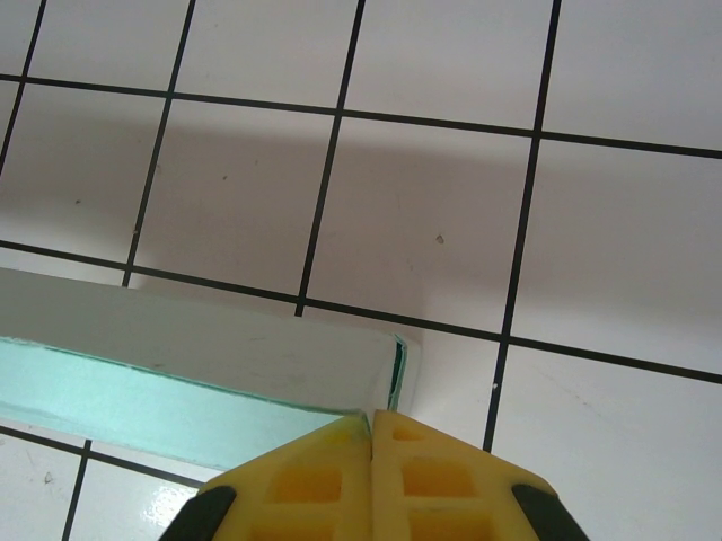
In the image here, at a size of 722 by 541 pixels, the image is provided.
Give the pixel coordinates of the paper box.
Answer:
(203, 355)

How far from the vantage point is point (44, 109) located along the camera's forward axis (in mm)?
263

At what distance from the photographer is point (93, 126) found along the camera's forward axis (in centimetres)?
25.6

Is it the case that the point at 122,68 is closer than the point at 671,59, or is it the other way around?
the point at 671,59

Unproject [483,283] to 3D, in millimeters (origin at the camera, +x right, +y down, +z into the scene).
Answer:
(58, 4, 211)

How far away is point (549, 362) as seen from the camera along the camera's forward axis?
20.2 centimetres

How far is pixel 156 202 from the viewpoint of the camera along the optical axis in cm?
24.4

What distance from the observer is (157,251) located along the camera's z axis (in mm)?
240

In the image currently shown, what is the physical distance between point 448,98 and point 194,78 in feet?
0.465

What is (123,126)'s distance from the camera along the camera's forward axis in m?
0.253

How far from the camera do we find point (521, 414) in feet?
0.661

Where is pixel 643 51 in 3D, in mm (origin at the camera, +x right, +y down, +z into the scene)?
(136, -108, 212)

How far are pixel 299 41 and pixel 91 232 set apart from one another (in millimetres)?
157

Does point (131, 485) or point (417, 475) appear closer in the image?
point (417, 475)

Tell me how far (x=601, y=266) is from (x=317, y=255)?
0.441 feet

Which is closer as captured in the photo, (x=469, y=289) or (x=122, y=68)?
(x=469, y=289)

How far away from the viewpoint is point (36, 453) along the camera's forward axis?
0.237 metres

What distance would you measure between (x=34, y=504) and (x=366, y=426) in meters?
0.248
